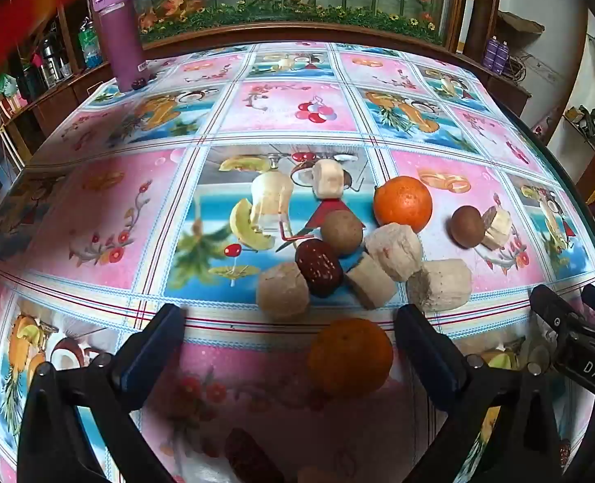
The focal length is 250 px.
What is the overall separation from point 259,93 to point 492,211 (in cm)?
25.3

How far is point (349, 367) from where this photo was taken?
0.079 meters

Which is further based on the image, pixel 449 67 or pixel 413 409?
pixel 449 67

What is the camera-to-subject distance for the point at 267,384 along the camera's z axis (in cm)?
9.3

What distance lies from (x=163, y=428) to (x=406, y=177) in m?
0.170

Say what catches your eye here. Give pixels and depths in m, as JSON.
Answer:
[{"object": "round orange tangerine", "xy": [350, 357], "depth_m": 0.080}]

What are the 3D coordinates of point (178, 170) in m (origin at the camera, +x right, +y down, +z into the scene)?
(-0.088, -0.052, 0.166)

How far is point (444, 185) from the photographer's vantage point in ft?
0.550

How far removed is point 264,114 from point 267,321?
0.616 ft

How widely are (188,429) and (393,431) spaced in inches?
3.45

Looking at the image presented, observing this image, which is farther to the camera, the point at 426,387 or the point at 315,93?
the point at 315,93

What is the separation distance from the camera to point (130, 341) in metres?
0.070

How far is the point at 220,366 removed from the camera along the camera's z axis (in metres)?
0.096

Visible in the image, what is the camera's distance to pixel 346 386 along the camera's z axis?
77 millimetres

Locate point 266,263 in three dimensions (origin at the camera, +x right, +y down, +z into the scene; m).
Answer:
(-0.016, 0.011, 0.127)

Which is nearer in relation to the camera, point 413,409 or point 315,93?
point 413,409

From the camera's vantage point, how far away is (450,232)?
0.466 feet

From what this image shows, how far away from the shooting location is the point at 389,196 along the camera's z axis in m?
0.120
